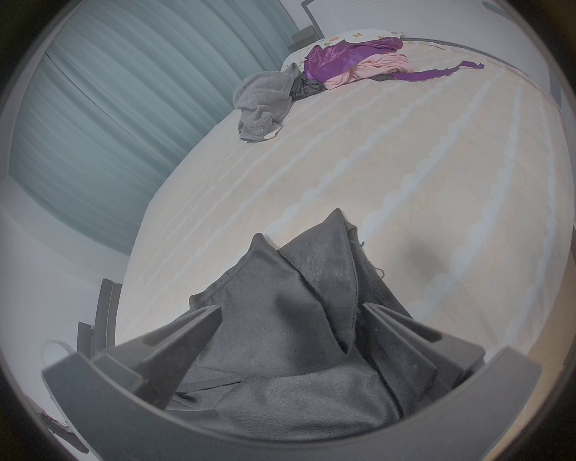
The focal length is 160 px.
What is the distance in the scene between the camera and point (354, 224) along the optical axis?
138mm

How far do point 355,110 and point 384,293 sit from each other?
0.917 feet

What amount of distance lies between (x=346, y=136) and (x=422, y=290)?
0.686ft

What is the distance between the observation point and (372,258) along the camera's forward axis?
117 mm

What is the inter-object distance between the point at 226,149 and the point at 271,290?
464 millimetres

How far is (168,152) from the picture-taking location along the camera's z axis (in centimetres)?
107.0

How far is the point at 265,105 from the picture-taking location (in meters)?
0.297

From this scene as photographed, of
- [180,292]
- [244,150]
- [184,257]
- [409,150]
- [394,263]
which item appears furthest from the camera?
[244,150]

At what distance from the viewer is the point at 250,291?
0.497 ft

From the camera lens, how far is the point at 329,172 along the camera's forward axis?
0.181 metres

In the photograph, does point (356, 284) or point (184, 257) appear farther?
point (184, 257)

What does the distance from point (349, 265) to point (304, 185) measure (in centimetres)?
11.8

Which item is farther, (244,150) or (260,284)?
(244,150)

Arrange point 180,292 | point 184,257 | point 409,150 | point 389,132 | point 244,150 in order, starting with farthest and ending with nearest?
point 244,150 → point 184,257 → point 180,292 → point 389,132 → point 409,150

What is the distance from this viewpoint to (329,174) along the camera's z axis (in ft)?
0.587

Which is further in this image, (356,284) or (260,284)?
(260,284)

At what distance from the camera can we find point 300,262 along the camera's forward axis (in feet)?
0.453

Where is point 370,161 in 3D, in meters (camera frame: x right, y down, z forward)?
(0.095, -0.079, 0.157)

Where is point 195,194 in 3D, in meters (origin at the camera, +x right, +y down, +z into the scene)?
(-0.262, -0.103, 0.395)

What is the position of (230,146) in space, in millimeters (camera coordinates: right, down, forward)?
(-172, -254, 422)

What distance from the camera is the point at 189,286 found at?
0.738 feet

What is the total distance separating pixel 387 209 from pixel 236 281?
0.174 metres

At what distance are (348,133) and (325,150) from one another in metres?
0.044
